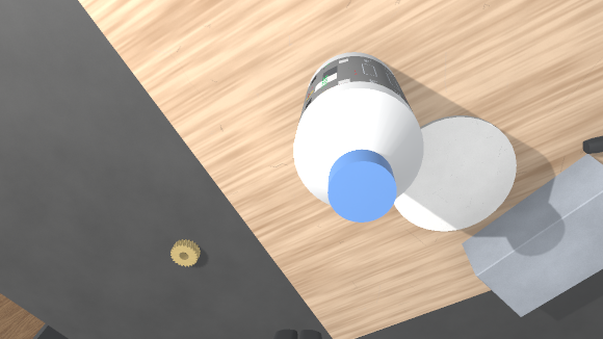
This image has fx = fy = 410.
Q1. Which is closer, the coaster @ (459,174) or the bottle, to the gripper fingertips? Tell me briefly.
A1. It's the bottle that's closer.

Q2. Left or right: which way must the jaws travel to line up with the gear? Tell me briefly.
A2. Going by the photo, left.

Q3. Operator question: is point (181,34) on the right of the gripper?
A3. nope

Q4. Please report the left/right offset of the box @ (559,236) from the gripper. Measure in mm. Roughly is fine. Tell me briefly.
A4. It's 175 millimeters to the right.

Q5. What is the depth gap between the gripper fingertips and the gear, along the approach direction only (mm)? Roughly is fine. Tell me briefly.
A5. Close to 212 millimeters.

Q6. Compared with the jaws, is point (597,243) on the left or the right? Tell me briefly.
A6. For point (597,243), it's right.

Q7. How far forward of the tool tip is the box, along the tool axis (mm)? Roughly is fine. Tell me briefly.
A7. Approx. 167 millimeters.

Q8. What's the distance to point (181,34) from the camera position (mm)? Roughly is fine. Tell me briefly.
A8. That's 277 millimeters.

